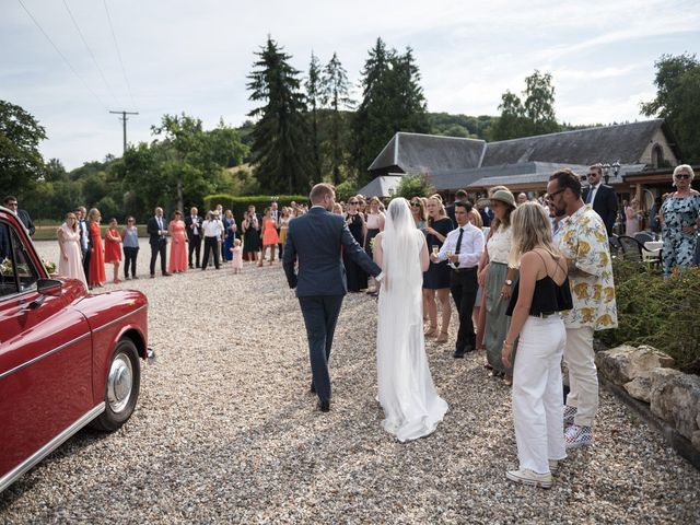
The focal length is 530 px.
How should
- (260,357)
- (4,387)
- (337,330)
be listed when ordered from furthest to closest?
(337,330) → (260,357) → (4,387)

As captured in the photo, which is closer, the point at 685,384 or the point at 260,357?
the point at 685,384

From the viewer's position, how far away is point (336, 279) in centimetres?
492

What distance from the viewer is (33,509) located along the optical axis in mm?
3420

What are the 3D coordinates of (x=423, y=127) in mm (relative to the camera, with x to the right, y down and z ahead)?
(7705, -14098, 55375)

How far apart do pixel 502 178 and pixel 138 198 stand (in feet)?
128

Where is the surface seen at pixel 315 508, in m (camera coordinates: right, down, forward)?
(-0.22, 1.56, 3.38)

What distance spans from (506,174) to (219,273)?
24.5m

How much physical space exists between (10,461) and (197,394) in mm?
2621

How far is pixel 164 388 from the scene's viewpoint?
5.77 m

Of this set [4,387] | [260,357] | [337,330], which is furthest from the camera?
[337,330]

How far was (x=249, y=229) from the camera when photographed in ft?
61.6

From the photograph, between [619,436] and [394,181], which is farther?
[394,181]

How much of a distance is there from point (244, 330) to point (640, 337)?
569cm

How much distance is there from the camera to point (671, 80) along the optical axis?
48250 mm

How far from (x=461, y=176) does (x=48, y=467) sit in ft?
124

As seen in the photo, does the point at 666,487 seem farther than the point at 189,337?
No

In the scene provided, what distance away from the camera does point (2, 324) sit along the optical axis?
3.25 metres

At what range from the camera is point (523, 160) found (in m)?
45.5

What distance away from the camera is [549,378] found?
11.9ft

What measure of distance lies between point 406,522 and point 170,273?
14437 mm

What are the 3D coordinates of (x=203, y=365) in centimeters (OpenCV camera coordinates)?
(-184, 130, 667)

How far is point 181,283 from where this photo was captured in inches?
561
